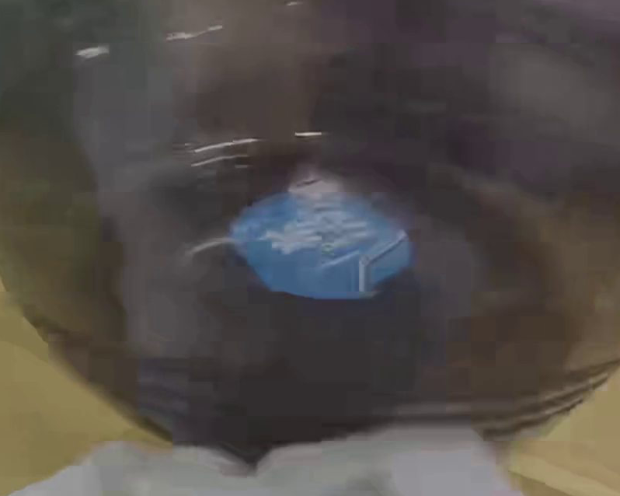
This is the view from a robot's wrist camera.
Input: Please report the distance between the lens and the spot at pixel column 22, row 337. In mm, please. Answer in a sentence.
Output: The distance from the camera to the spot at pixel column 22, row 337 is 180 millimetres.
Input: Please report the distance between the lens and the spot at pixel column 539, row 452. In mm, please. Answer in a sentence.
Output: The distance from the camera to the spot at pixel column 539, row 452 is 148 millimetres.
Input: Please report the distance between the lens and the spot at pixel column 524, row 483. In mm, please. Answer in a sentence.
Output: The distance from the camera to the spot at pixel column 524, row 483 is 136 millimetres.
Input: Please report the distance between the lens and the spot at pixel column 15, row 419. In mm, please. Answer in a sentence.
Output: The distance from the camera to the spot at pixel column 15, row 419 is 140 millimetres.
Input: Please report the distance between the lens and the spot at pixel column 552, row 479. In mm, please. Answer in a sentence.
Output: The distance from the camera to the spot at pixel column 552, row 479 is 138 millimetres.
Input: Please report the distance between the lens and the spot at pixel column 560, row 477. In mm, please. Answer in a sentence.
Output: The distance from the camera to the spot at pixel column 560, row 477 is 138 millimetres.
